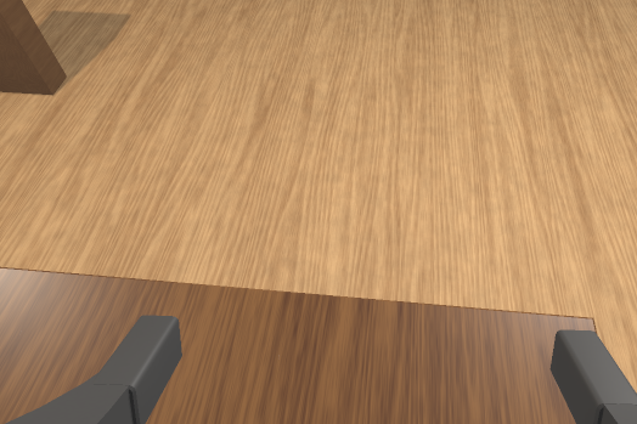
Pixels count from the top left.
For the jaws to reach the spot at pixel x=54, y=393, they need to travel 208 mm to the left, 163 mm down and 152 mm forward.
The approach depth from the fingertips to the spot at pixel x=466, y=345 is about 185 mm.
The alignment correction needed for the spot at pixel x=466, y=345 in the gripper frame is 68 mm to the right and 146 mm down.
